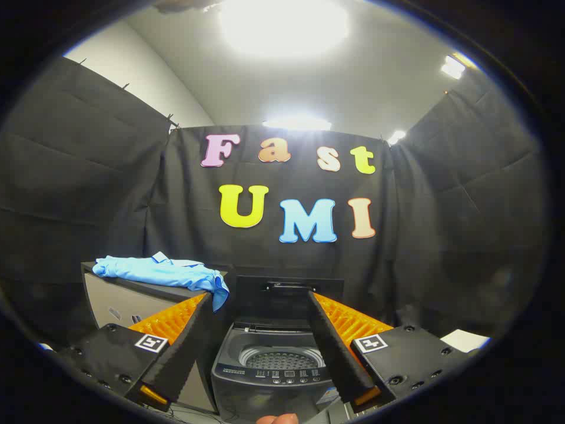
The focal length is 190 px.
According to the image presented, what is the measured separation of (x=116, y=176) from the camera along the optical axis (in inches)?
31.46

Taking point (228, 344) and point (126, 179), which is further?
point (126, 179)

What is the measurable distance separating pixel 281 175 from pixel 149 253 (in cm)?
107.5

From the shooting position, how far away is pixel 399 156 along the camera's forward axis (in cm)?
129.2

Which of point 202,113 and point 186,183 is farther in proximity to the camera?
point 202,113

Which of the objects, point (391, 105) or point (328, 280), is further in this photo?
point (391, 105)

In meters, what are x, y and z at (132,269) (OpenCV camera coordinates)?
(-0.359, 0.156, 0.342)

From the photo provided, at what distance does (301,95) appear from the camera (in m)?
2.156

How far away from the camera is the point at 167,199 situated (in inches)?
43.53

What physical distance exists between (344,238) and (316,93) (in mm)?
2197

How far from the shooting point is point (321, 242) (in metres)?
1.176

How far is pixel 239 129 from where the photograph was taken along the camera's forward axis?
1.422m

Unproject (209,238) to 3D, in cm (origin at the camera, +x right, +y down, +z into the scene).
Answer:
(-46.4, 19.4, 115.3)

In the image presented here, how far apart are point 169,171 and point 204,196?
0.345 metres

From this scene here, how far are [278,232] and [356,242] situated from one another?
0.511 m

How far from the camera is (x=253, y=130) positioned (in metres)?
1.430

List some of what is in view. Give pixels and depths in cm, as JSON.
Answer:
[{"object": "drum", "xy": [282, 359], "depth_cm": 46.6}]

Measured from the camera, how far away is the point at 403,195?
46.72 inches
